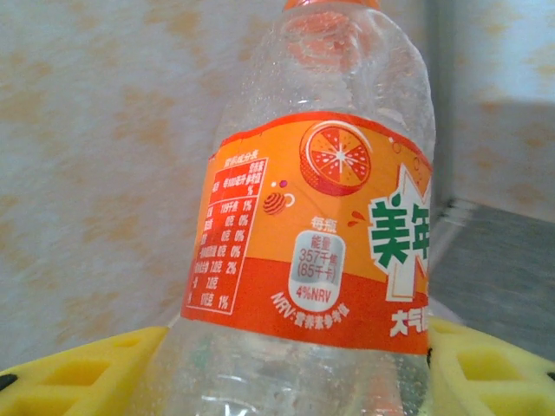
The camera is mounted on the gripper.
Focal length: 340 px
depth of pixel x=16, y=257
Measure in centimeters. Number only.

25.6

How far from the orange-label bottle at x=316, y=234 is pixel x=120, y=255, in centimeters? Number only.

28.6

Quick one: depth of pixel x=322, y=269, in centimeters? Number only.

6.6

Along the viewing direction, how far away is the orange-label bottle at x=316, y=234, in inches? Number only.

2.7

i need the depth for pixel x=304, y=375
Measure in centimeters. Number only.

6.1

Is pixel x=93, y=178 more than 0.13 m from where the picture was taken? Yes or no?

Yes

